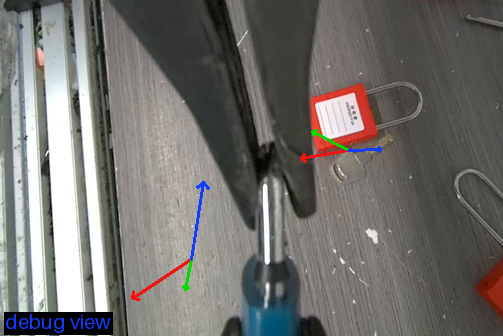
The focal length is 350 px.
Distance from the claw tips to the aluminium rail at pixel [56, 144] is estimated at 270 mm.
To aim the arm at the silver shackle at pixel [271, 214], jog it 1 mm to the right and 39 mm up.
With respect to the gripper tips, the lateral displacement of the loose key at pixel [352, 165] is 63 mm to the right.
